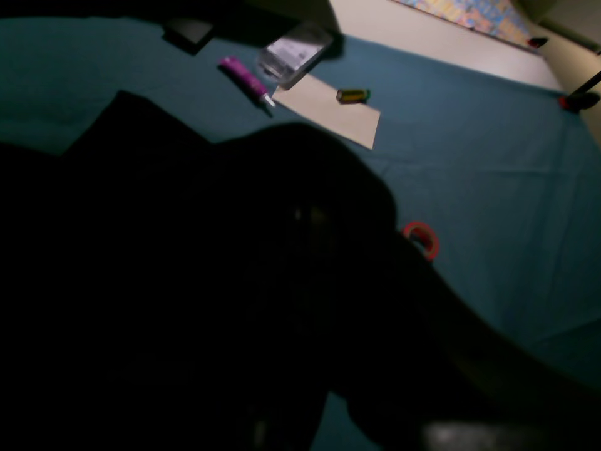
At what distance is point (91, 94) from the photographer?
1.046 feet

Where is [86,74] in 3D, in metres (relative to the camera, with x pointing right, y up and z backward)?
(-0.189, 0.135, -0.326)

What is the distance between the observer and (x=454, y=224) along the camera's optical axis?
1.336ft

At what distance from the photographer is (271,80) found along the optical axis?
1.325 feet

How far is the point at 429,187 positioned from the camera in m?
0.421

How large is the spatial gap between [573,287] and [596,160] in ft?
1.255

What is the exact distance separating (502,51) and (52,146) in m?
0.827

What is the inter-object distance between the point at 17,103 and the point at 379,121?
361mm

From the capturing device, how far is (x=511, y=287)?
0.393 meters

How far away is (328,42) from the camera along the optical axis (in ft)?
1.506

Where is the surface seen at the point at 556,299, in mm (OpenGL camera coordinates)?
(333, -97, -411)

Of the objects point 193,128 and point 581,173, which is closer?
point 193,128

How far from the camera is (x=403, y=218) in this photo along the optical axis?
381mm

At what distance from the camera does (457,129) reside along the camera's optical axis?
501 mm

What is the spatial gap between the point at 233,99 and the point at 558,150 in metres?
0.596

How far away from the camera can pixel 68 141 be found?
0.953 feet

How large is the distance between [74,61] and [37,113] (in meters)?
0.067

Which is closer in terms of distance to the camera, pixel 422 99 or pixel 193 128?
pixel 193 128

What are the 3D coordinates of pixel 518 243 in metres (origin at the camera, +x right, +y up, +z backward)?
(0.294, -0.025, -0.433)

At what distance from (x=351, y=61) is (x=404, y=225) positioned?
0.859 ft

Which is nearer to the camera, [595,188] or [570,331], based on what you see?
[570,331]
